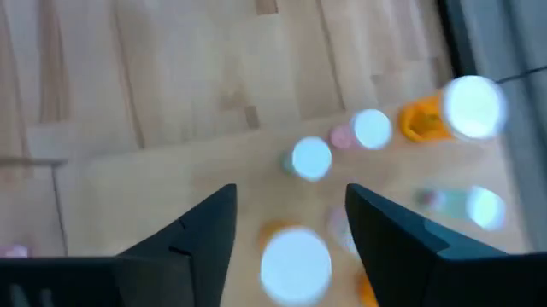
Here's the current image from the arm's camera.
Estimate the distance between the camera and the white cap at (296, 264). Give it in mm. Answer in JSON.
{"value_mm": 165}
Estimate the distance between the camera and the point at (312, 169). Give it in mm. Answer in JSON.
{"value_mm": 175}
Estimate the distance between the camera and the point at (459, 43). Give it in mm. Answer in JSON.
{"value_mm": 299}
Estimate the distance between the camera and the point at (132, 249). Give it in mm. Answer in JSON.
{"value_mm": 61}
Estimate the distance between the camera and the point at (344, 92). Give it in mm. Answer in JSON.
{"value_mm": 289}
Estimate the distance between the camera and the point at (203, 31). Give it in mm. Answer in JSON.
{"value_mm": 281}
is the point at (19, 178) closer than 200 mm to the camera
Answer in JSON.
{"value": false}
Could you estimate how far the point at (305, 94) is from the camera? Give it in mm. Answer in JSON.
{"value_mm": 285}
